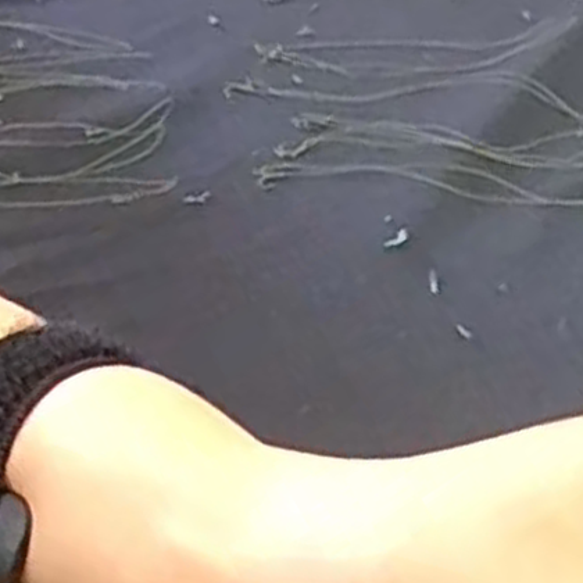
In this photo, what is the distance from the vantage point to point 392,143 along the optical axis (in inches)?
17.70

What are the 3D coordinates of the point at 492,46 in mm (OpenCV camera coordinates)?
(99, -121, 517)

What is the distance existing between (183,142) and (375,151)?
0.081 meters

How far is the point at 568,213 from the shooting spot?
422 millimetres

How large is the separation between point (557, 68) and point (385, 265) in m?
0.167

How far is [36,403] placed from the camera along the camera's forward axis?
0.196 metres

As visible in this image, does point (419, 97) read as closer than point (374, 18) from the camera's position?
Yes

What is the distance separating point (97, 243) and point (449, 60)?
210mm

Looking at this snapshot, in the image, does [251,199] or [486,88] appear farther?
[486,88]

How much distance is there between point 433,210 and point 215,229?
86mm

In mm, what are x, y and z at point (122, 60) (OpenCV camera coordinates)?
(-79, -108, 490)

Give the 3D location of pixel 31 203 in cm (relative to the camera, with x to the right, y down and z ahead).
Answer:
(-10.1, -3.4, 40.7)

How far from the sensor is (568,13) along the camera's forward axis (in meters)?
0.538

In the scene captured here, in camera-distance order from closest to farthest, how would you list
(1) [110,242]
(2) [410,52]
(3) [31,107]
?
(1) [110,242]
(3) [31,107]
(2) [410,52]

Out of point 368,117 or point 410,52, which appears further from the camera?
point 410,52

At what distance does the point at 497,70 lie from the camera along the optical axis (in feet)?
1.620

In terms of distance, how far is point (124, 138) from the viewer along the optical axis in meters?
0.440

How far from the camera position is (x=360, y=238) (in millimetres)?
402

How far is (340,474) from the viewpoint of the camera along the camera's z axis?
175 mm

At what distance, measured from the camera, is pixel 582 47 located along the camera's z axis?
512 millimetres

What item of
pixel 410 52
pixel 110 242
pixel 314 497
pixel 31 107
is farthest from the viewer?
pixel 410 52

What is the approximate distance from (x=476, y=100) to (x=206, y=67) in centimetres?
12.7

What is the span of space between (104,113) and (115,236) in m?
0.082
